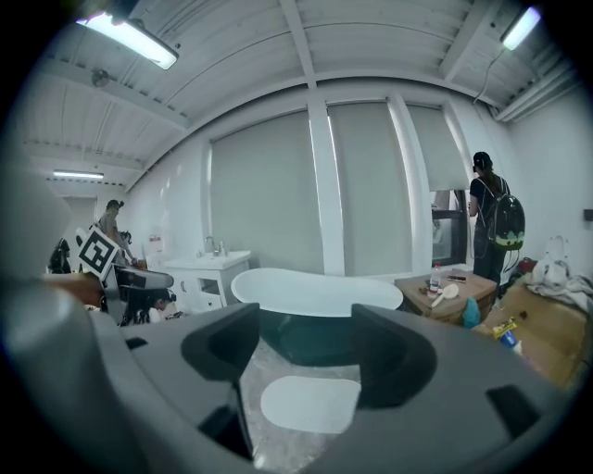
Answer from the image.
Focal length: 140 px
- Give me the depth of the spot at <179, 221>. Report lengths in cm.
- 183.2 cm
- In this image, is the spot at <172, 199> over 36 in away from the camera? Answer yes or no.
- Yes
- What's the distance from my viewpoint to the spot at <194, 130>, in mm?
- 1613 mm
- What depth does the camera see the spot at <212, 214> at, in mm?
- 1853 mm
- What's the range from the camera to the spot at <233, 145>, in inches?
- 67.5 in
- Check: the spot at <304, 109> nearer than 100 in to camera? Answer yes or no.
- Yes
